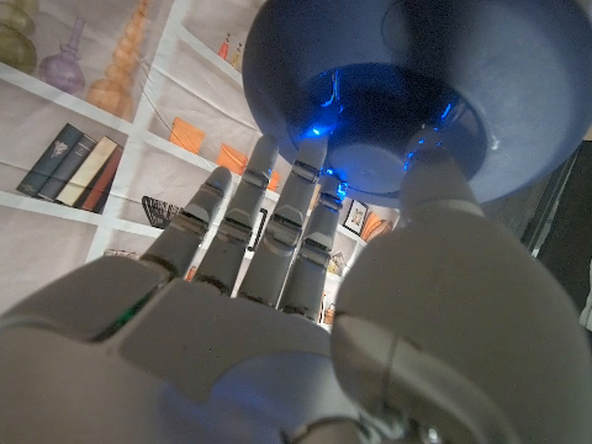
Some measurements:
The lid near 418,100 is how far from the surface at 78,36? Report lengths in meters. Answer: 0.443 m
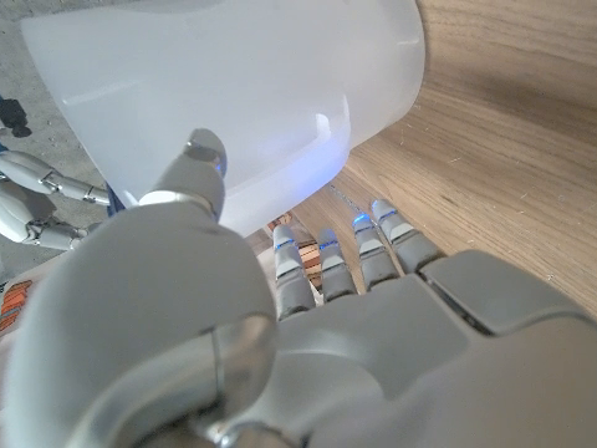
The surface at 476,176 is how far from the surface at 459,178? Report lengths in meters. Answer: 0.021 m
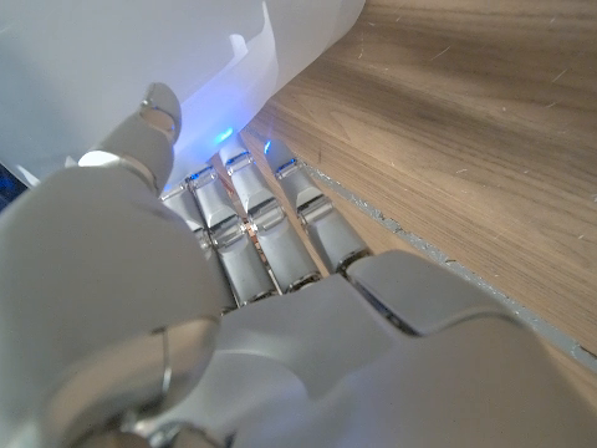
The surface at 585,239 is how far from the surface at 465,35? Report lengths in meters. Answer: 0.152 m
